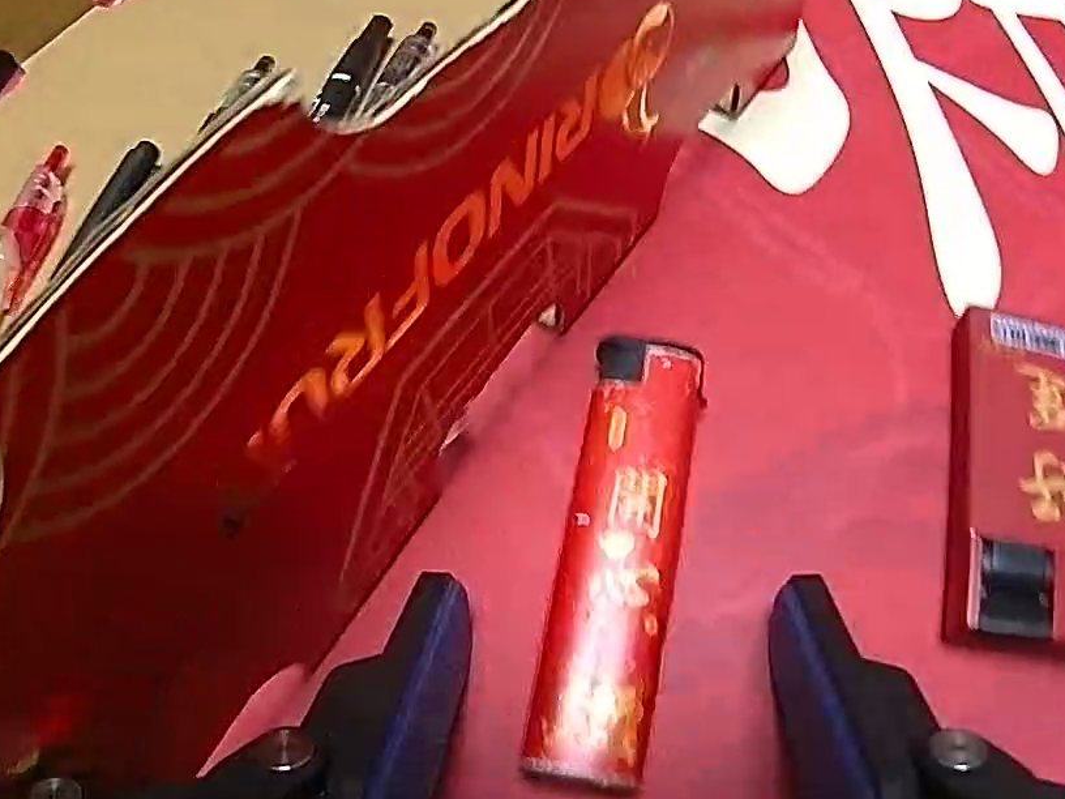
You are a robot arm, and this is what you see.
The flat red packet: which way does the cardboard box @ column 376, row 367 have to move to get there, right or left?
right

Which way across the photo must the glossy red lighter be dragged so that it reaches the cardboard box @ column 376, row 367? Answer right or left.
left

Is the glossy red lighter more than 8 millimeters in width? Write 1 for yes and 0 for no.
1

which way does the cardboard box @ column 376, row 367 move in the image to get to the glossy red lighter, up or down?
down

